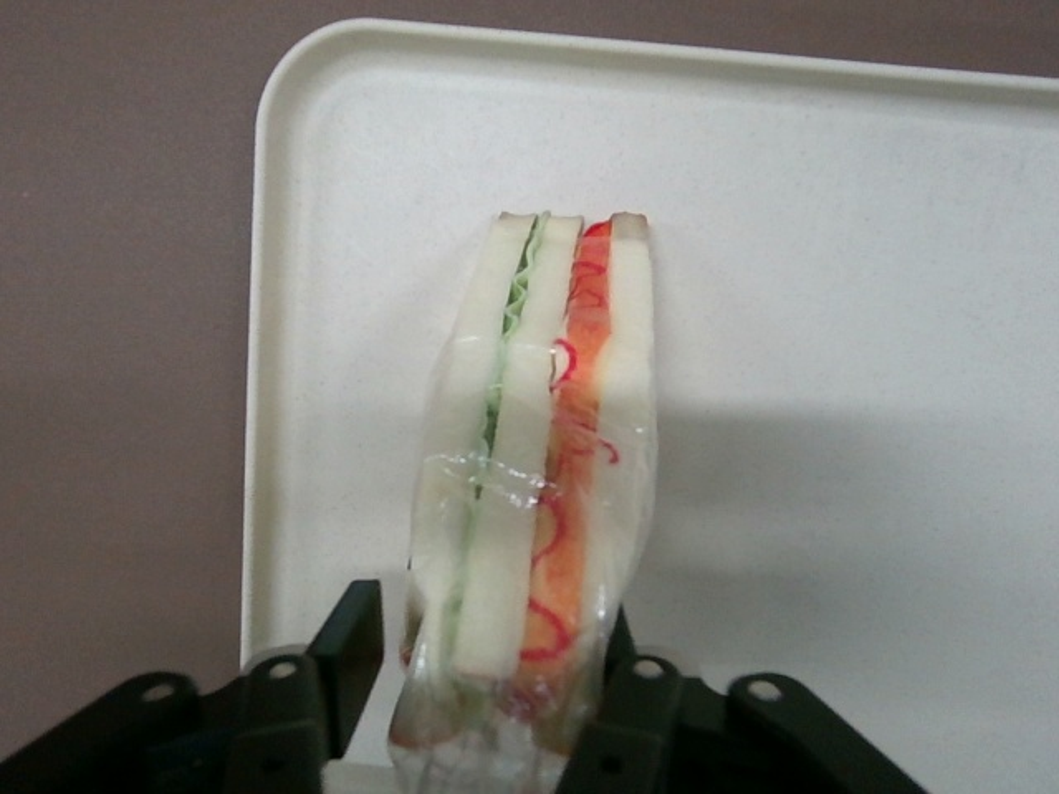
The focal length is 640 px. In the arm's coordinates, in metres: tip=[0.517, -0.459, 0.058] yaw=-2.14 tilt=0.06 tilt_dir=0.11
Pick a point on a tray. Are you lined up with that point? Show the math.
Tray: at (854, 541)
Where the gripper would land: (486, 611)
Gap right in the image ≈ 0.118 m
Gap up in the image ≈ -0.001 m
Image right, in the arm's axes = (cos(yaw), sin(yaw)) = (cos(-2.14), sin(-2.14)) = (-0.539, -0.842)
Image up, in the arm's axes = (-sin(yaw), cos(yaw)) = (0.842, -0.539)
Move = gap right × image right + gap up × image up = 0.118 × (-0.539, -0.842) + (-0.001) × (0.842, -0.539) = (-0.064, -0.099) m
Goal = tip + move = (0.517, -0.459) + (-0.064, -0.099) = (0.453, -0.558) m
Distance to move = √((-0.064)² + (-0.099)²) = 0.118 m
Lined up (within 0.02 m)? 0.118 ≥ 0.02, so no
